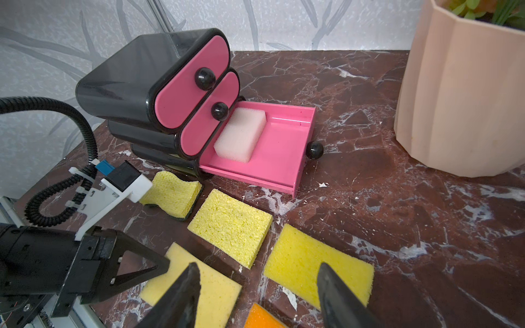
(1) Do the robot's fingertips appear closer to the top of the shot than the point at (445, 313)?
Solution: yes
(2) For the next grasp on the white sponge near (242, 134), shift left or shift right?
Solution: left
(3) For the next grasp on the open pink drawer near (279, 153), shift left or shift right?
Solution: right
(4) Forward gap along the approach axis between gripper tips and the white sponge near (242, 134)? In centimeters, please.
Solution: 28.6 cm
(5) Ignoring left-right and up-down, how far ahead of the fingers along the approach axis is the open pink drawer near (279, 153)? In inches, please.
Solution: 10.4 in
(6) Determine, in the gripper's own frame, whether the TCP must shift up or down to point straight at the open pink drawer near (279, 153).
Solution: down
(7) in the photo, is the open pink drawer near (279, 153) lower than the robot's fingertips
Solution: no
